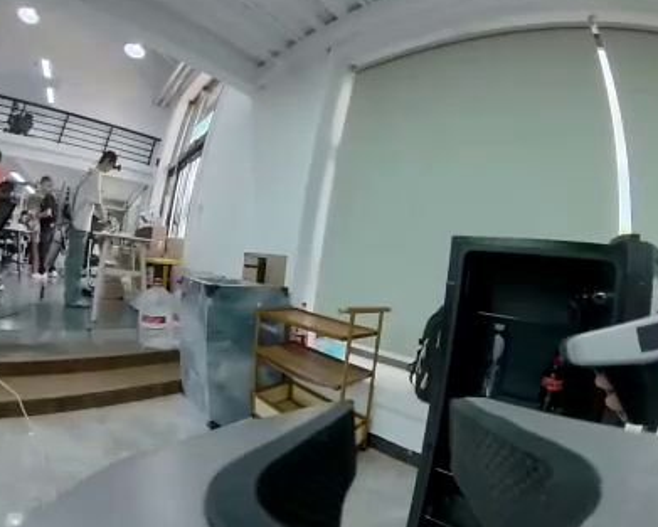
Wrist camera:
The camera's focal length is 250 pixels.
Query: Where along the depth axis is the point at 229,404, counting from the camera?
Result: ~1.4 m
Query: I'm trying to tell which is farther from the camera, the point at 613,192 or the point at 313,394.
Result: The point at 313,394
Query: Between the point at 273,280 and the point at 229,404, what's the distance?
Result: ~0.8 m
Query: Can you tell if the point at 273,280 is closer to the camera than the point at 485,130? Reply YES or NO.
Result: NO
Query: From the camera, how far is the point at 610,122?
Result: ~0.7 m
